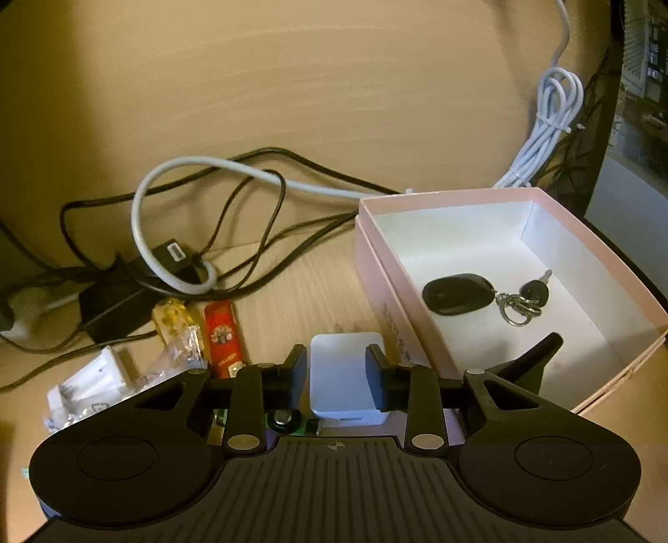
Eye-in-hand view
Query: Is point (526, 65) further back in the scene than the pink box at (601, 250)? Return a boolean.
Result: true
Query: How far away does point (309, 82) sit from the point where this was shot? Tell me briefly.
Result: Around 8.6 inches.
Query: which is deeper point (342, 424) or point (286, 156)
Answer in a sentence.
Result: Point (286, 156) lies farther out.
Query: From point (161, 223), how far is the pink box at (601, 250)? Tell me briefly.
Result: Straight line: 15.8 inches.
Query: Depth of point (339, 143) from the viewer? Tell me briefly.
Result: Roughly 10.3 inches from the viewpoint.
Query: Looking at this photo, what's the depth of point (161, 223)? Tell me briefly.
Result: 10.4 inches from the camera.
Query: Point (286, 156) and point (526, 65): distance? Tell me briefly.
Result: 11.1 inches or so.
Query: What distance is point (480, 279) from the camera at? Answer in a sentence.
Result: It's about 9.8 inches away.
